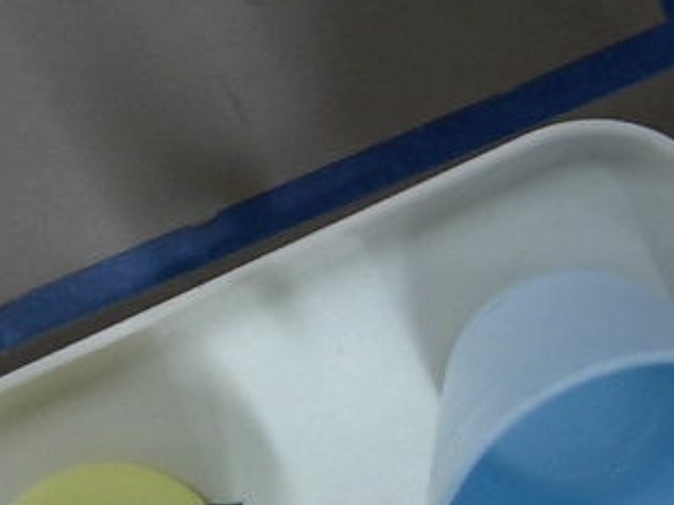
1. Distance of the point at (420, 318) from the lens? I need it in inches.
~9.0 inches
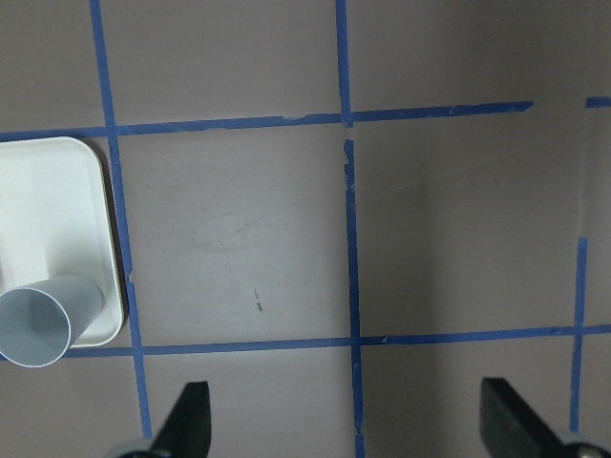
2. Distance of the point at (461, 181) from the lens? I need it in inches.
~17.9 inches
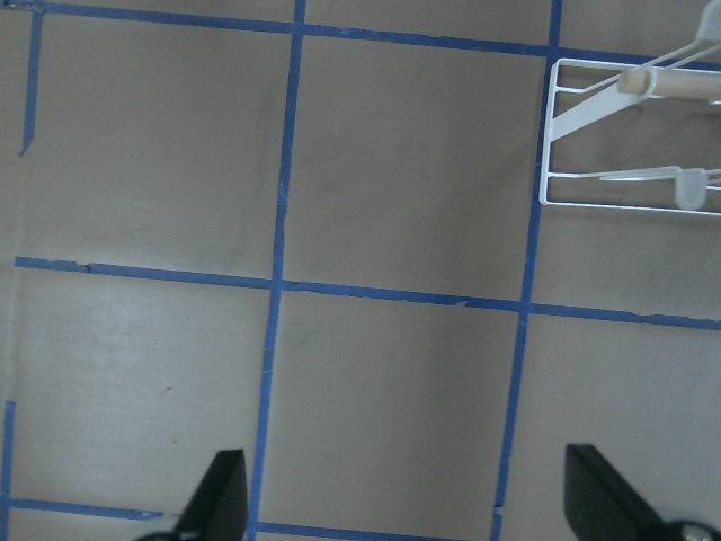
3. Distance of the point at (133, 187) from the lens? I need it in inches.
~19.4 inches
